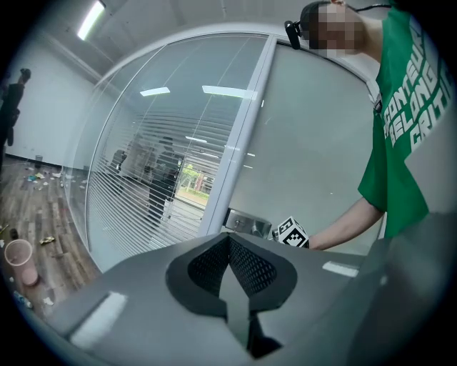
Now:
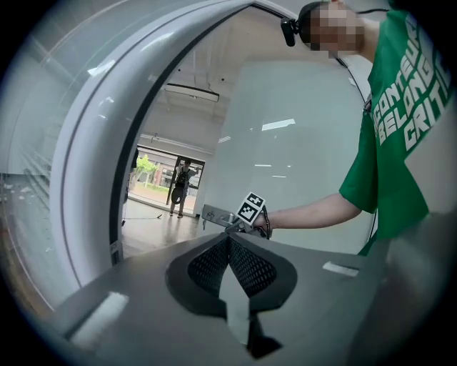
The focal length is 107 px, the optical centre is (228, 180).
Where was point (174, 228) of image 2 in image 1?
hidden
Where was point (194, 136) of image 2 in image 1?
hidden
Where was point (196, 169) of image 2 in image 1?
hidden
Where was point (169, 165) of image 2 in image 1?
[209, 173]
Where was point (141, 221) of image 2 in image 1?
[184, 219]
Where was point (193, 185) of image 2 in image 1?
hidden
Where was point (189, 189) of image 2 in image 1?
hidden
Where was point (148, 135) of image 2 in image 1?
[193, 147]
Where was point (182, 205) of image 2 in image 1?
hidden
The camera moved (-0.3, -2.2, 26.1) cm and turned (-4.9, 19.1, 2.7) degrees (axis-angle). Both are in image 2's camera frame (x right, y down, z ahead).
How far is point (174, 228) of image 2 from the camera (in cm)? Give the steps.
Match in image 1: hidden, so can't triangulate
Estimated depth: about 219.9 cm
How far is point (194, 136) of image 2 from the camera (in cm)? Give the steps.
Match in image 1: hidden, so can't triangulate
Estimated depth: about 322.5 cm
